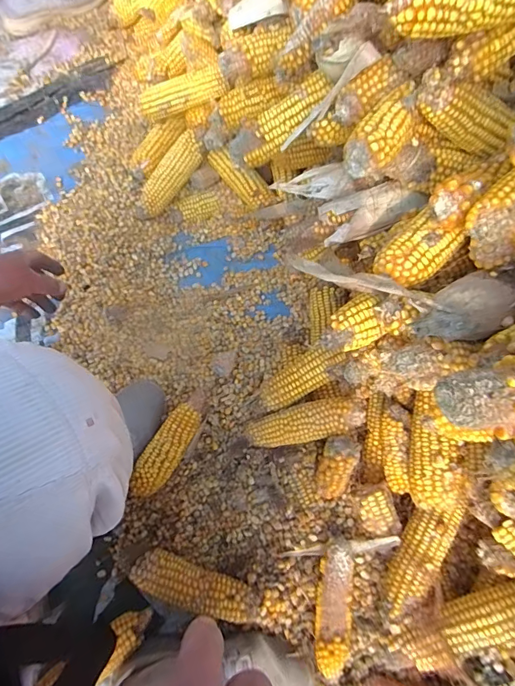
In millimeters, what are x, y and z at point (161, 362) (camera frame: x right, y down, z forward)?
(-146, 29, 615)

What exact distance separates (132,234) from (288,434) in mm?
433

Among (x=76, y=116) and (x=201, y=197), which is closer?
(x=201, y=197)

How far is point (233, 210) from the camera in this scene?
0.722 metres

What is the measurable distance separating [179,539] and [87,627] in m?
0.157

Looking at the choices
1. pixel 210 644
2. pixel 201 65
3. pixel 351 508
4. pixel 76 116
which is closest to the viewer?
pixel 210 644

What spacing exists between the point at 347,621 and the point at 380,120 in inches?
21.05

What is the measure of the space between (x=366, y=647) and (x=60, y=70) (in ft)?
3.788

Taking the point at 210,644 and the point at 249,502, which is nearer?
the point at 210,644

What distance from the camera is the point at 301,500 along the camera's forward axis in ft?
1.771

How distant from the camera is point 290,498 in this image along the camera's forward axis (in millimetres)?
545

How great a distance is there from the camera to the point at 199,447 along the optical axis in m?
0.582

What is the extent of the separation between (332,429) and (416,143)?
339mm

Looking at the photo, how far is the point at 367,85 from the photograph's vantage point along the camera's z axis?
0.411 m

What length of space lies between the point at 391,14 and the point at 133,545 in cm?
66.0

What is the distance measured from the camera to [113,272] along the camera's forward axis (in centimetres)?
68.1

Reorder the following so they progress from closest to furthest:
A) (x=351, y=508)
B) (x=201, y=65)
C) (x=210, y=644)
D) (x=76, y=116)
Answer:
(x=210, y=644)
(x=351, y=508)
(x=201, y=65)
(x=76, y=116)

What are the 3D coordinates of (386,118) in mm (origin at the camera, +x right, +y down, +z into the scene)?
(117, -204, 367)

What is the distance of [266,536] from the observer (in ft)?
1.777

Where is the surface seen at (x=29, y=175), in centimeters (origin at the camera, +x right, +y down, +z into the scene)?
(-44.7, -32.9, 79.4)

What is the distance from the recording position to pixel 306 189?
19.75 inches

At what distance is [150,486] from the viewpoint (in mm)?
555

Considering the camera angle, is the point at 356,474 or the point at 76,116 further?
the point at 76,116
